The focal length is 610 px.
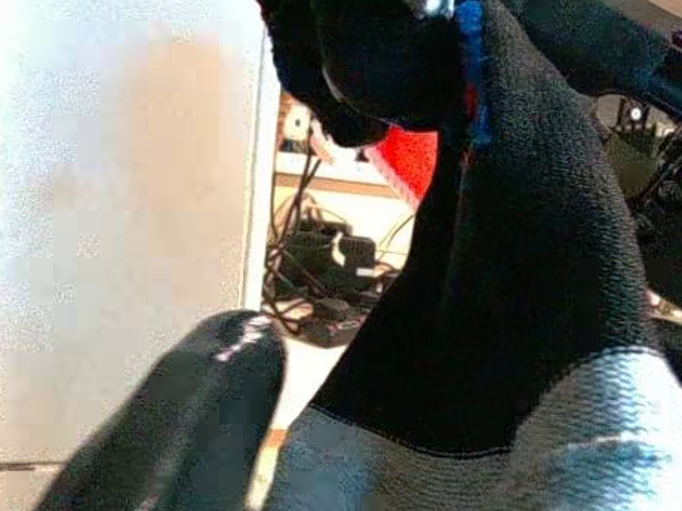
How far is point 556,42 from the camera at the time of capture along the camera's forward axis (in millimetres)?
112

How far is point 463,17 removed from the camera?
0.091 metres

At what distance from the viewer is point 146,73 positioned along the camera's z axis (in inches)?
11.39

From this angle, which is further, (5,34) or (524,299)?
(5,34)

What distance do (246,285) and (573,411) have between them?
10.79 inches

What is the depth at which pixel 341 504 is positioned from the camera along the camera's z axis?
0.290 feet

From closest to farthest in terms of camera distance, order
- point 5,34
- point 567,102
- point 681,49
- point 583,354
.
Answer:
1. point 583,354
2. point 567,102
3. point 681,49
4. point 5,34

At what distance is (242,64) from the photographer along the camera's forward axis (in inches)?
11.80

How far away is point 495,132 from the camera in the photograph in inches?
3.27

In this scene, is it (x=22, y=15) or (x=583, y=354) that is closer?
(x=583, y=354)

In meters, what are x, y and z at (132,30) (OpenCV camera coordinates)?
(-0.093, -0.102, 0.284)

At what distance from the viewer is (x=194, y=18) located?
0.952 ft

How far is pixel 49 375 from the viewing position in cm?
30.5

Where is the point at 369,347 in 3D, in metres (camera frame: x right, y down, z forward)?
(0.005, 0.016, 0.105)

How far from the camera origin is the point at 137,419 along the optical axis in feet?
0.224

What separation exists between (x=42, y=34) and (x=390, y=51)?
0.234m

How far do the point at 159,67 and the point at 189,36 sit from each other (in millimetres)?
20

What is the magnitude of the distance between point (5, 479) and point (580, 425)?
32.9cm

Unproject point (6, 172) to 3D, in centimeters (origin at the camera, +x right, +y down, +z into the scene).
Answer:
(-14.8, -3.6, 28.1)

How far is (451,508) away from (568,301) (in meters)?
0.033

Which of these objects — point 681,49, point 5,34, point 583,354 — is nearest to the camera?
point 583,354

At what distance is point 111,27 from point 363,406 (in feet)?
0.811

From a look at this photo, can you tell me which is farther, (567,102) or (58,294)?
(58,294)
